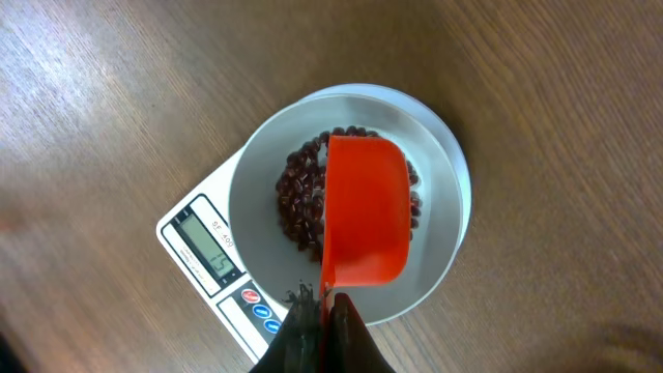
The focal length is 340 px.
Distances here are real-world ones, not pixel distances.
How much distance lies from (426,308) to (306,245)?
0.11 m

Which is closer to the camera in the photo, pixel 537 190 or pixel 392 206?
pixel 392 206

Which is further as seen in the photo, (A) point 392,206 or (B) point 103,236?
(B) point 103,236

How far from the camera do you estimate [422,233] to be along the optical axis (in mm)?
199

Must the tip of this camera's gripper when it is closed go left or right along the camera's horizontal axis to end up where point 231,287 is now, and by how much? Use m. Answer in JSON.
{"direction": "left", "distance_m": 0.075}

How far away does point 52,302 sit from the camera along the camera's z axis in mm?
310

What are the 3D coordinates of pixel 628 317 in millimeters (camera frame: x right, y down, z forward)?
(213, 94, 237)

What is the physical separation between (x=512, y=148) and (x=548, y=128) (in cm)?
2.7

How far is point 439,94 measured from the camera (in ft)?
0.78

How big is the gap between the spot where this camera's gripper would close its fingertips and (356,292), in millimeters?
105

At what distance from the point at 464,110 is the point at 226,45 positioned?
18.3 cm

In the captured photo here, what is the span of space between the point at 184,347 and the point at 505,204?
289 mm

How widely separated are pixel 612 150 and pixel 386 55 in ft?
0.55

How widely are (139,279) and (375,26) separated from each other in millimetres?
284

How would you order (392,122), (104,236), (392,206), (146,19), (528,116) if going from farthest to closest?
(104,236) > (146,19) > (528,116) > (392,122) > (392,206)

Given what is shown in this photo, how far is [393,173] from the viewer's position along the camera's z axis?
121 millimetres

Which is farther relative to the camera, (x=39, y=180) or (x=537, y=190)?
(x=39, y=180)

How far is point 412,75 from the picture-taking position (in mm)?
238

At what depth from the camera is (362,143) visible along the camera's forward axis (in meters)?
0.12

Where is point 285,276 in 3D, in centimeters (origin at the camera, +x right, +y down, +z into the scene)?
(-2.6, 5.4, 19.9)

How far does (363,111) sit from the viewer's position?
0.595 ft

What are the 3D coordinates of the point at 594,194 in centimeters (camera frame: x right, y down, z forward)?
(18.5, 0.6, 23.1)

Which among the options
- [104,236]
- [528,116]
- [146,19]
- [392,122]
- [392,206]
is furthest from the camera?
[104,236]

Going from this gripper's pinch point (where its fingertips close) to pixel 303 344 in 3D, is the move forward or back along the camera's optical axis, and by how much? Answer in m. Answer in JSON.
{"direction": "back", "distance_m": 0.031}

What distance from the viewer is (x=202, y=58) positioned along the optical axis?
259mm

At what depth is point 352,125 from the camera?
0.667ft

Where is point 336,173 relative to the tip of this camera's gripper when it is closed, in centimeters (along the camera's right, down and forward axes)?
(0.3, -3.9, 2.2)
